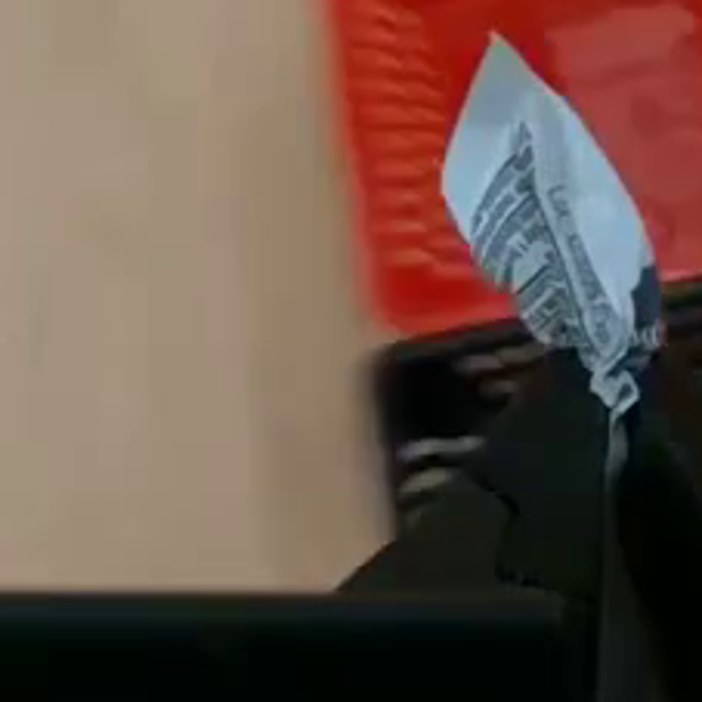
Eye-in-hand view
> Quick one: the white packet at [539, 202] narrower than 4 centimeters? Write 1 for yes and 0 for no.
1
> For horizontal centring in the photo, must the white packet at [539, 202] travel left or right?
Left
